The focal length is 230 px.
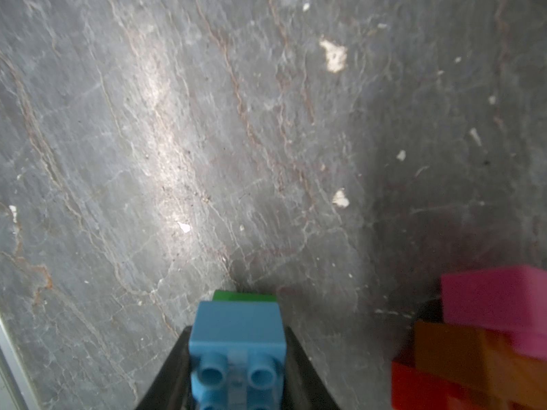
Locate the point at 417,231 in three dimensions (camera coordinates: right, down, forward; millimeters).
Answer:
(61, 11, 110)

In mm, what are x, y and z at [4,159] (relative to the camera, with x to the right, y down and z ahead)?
(-130, -21, 93)

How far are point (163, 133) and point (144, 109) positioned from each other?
0.038 feet

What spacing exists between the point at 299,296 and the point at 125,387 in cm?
12.6

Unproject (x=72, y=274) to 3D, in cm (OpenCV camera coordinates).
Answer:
(-11.0, 3.6, 11.1)

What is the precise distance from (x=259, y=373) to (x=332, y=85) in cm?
9.9

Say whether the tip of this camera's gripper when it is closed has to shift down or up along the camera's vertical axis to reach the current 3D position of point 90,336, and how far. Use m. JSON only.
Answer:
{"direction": "down", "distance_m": 0.022}

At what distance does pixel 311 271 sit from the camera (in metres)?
0.114

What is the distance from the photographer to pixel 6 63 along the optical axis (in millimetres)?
83

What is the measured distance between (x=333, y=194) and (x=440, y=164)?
1.66 inches

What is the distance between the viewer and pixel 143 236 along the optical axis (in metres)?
0.106

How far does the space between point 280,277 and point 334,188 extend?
0.047 metres

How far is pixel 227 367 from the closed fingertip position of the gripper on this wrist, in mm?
21

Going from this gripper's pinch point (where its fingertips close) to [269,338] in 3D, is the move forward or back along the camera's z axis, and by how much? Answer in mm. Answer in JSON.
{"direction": "back", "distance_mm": 17}

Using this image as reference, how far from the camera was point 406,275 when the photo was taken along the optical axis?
11.6 cm

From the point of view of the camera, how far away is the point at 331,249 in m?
0.111

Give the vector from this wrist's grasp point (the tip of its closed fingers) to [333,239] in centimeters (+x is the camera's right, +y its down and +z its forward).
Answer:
(4.0, -3.6, 1.6)

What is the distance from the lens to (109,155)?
0.095 meters

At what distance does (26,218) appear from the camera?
102 mm

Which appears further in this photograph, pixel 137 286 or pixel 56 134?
pixel 137 286

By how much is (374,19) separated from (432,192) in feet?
0.217

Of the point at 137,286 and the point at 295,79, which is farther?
the point at 137,286

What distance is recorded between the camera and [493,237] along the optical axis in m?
0.112

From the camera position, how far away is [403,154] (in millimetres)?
101
